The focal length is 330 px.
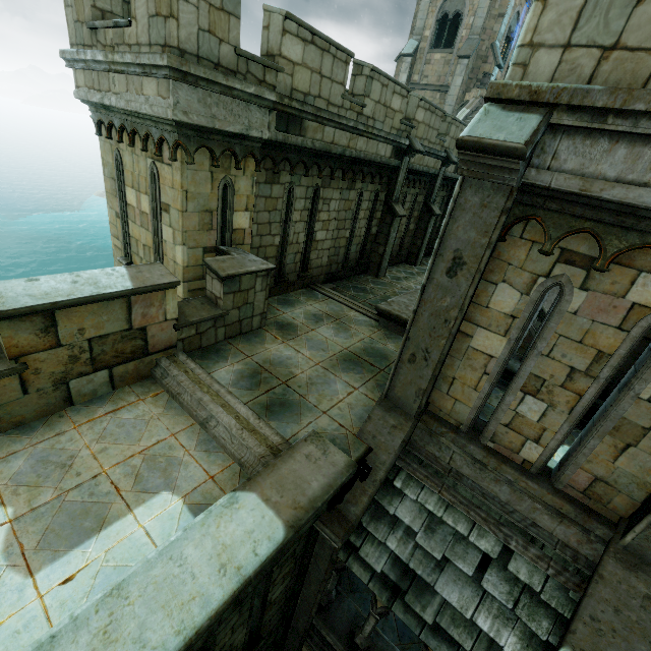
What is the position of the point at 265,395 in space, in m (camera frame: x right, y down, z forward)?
(-1.04, 1.22, 5.68)

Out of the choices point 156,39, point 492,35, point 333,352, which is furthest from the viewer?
point 492,35

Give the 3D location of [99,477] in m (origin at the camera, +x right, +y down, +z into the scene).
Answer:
(-2.89, 1.94, 4.16)

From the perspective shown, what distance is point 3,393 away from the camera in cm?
423

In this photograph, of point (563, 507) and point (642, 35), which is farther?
point (563, 507)

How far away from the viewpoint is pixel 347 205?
1016cm

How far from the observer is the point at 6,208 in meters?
79.2

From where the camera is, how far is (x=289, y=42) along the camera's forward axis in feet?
20.2

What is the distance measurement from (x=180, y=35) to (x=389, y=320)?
22.3 ft

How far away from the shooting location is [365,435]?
5.19m

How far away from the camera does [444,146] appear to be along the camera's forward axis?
13.0 metres

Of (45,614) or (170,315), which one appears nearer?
(45,614)

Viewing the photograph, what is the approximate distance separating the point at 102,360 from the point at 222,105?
476 centimetres

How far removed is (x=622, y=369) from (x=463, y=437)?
386 cm

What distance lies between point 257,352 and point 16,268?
6792 cm

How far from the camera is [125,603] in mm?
2689

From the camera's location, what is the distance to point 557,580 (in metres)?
4.25

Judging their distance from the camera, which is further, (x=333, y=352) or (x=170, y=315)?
(x=333, y=352)

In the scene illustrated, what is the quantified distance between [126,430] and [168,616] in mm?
2824

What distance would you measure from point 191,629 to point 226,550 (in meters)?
0.61

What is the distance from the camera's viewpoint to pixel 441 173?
45.2 ft

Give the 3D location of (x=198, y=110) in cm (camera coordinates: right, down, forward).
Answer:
(-212, -361, 546)

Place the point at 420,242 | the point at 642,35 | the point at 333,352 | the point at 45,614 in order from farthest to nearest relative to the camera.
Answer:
the point at 420,242
the point at 333,352
the point at 45,614
the point at 642,35
